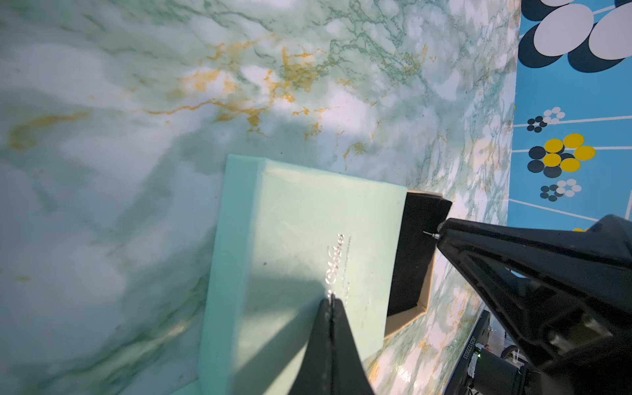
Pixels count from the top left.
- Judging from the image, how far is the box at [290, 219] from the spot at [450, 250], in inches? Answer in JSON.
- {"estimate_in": 4.4}
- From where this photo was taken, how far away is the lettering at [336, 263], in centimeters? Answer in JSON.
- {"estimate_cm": 10.0}
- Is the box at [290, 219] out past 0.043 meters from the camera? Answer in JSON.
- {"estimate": true}
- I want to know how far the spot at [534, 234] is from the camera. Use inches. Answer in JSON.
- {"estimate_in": 4.8}
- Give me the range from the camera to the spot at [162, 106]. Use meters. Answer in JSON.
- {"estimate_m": 0.081}
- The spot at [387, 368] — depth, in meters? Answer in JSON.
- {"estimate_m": 0.209}
